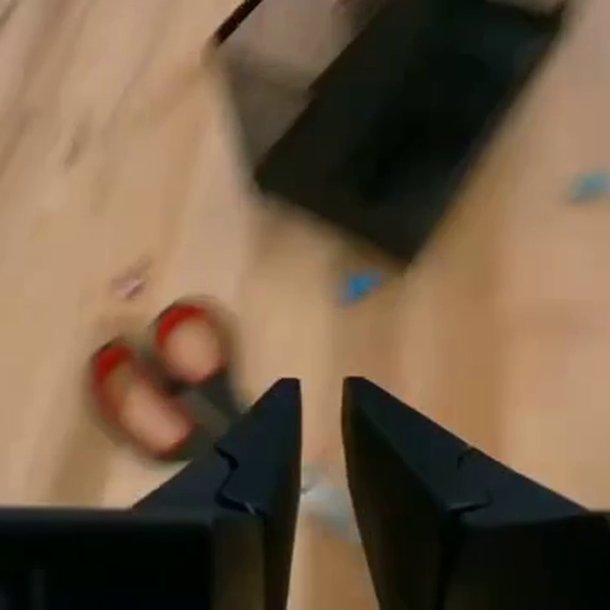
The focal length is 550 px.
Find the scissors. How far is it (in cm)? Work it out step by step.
Pixel: (160, 383)
Opposite edges: (111, 424), (233, 351)
Size in pixels = √((233 − 111)² + (424 − 351)²) = 142 px
Actual size ≈ 6.8 cm
Depth = focal length × actual size ÷ size in pixels = 550 × 6.8 ÷ 142 = 26.3 cm
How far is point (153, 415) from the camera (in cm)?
26.2
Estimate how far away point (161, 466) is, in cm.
25.2
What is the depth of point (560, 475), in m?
0.23
